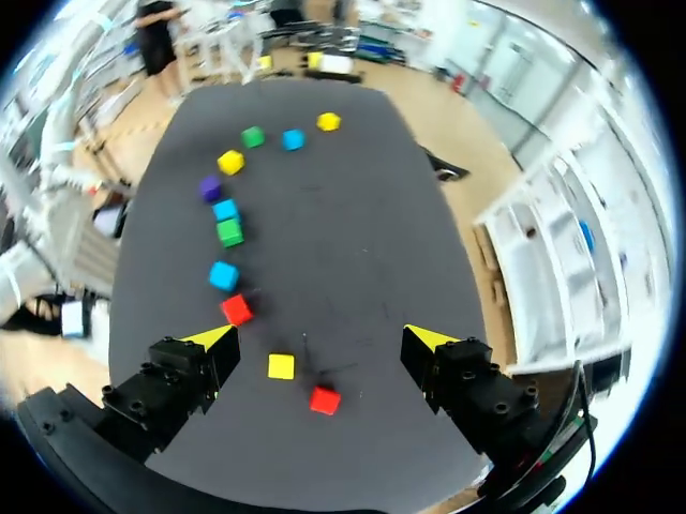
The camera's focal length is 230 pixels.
What distance is the surface at (262, 180) from the camera at? Report lengths in cm.
39.2cm
Please compare the surface at (497, 239) and the surface at (223, 162) and say which is nearer to the camera.
the surface at (223, 162)
Checking: how far is the surface at (240, 417) from my camera right now? Report lengths in cm.
23.0cm
please estimate depth for the surface at (423, 103)
Report lengths in cm.
230.4cm
distance from camera to the surface at (413, 85)? Report lengths in cm.
256.6cm
